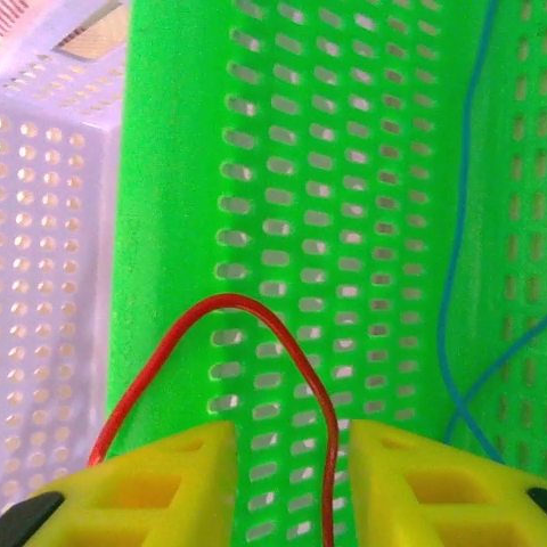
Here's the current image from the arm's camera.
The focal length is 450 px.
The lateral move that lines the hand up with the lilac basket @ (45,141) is 0.163 meters to the left.
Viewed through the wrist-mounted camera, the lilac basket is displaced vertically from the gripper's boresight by 0.021 meters up.
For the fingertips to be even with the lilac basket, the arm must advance 0.237 meters.
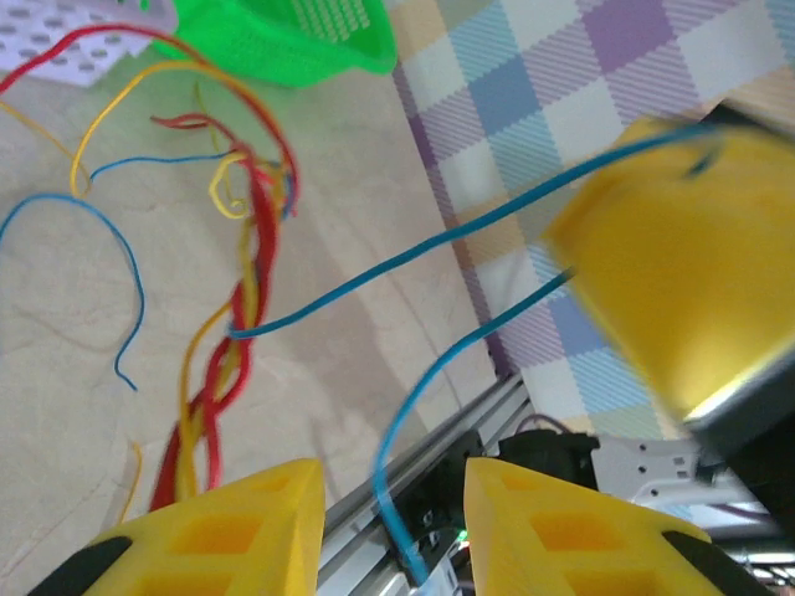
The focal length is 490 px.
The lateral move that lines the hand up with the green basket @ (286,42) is 0.073 meters to the left.
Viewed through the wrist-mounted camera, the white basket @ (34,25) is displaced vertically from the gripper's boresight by 0.089 meters up.
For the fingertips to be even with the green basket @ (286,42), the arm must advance 0.315 meters.
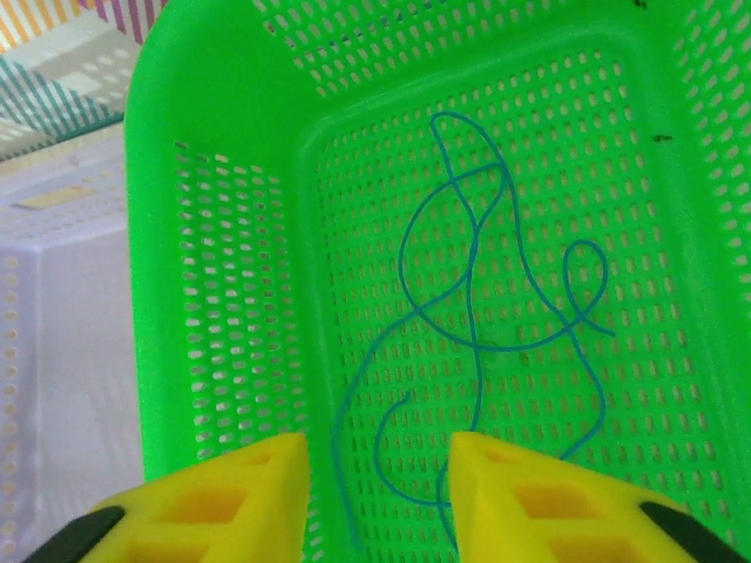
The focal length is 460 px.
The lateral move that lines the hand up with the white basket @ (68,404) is 0.240 meters to the left.
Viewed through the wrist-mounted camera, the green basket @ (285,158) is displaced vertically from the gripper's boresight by 0.018 meters up.
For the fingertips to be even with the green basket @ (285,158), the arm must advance 0.210 meters.
